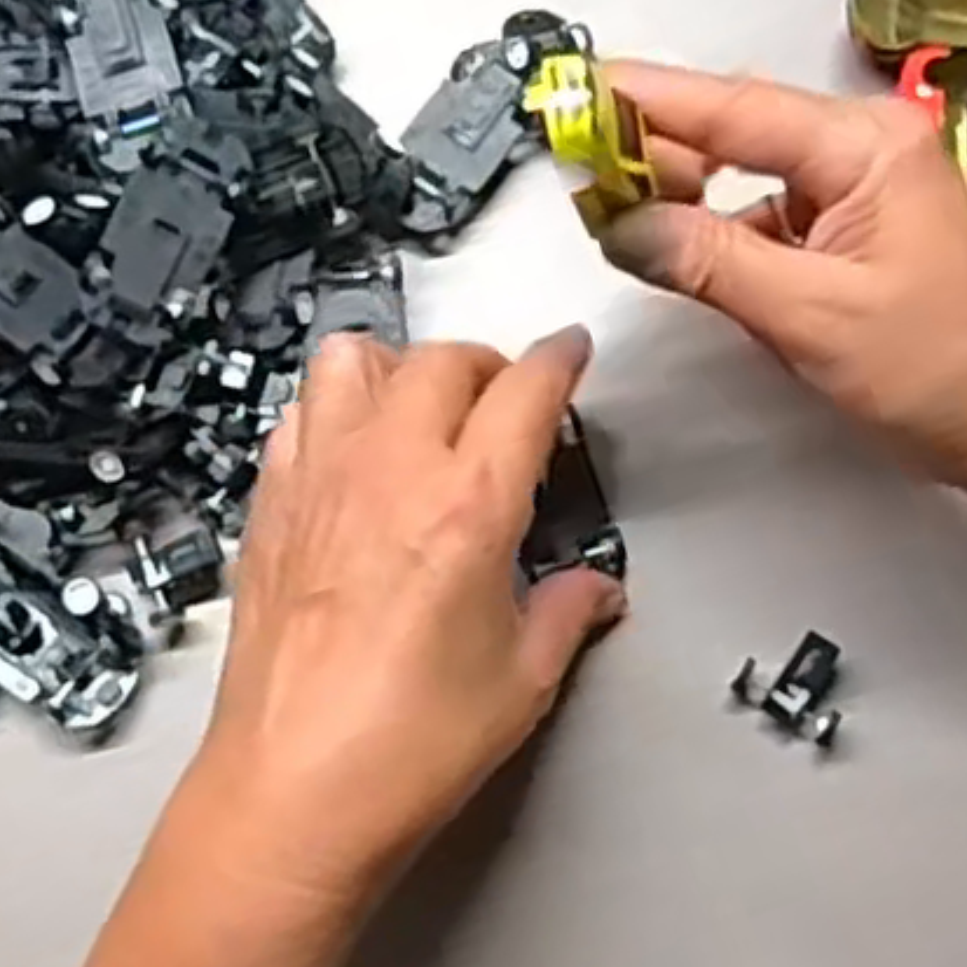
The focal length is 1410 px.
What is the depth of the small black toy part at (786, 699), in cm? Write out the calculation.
Edges: (816, 631), (817, 752)
Real size ≈ 3.4 cm
Size in pixels = sqrt((817 - 816)^2 + (752 - 631)^2) = 121 px
Depth = focal length * real size / size in pixels = 1410 * 3.4 / 121 = 39.6 cm
